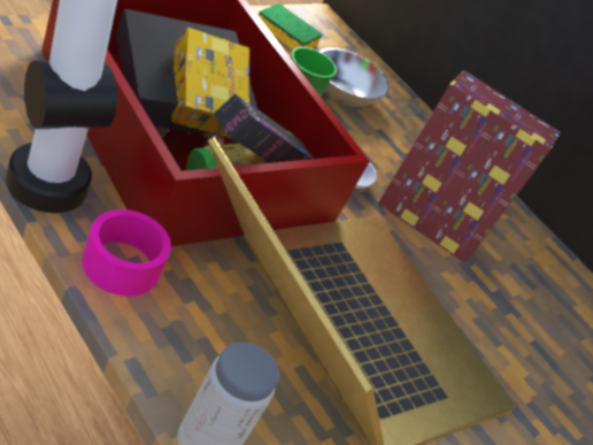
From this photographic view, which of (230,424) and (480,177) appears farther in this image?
(480,177)

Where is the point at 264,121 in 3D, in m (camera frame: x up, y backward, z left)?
(0.130, -1.105, 0.041)

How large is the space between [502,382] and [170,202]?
1.628 feet

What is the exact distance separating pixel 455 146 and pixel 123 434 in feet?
3.056

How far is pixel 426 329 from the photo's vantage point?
3.715 feet

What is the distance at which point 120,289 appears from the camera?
984 mm

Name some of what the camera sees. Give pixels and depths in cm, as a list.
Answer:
- box (259, 132): 108.4 cm
- sponge (289, 27): 154.6 cm

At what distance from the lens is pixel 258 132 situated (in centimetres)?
108.2

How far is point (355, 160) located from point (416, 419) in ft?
1.148

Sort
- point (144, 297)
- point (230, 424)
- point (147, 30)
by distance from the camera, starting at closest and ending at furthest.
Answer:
point (230, 424) < point (144, 297) < point (147, 30)

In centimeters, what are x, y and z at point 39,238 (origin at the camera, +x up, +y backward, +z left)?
(-1.9, -100.7, 30.2)

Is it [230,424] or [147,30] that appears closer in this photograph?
[230,424]

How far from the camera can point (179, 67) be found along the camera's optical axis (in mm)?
1152

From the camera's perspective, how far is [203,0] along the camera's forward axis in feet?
4.361

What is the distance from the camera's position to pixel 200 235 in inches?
43.01

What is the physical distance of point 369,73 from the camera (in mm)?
1523

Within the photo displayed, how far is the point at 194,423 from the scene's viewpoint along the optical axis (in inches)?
33.12

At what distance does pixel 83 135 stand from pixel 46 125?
0.059 metres
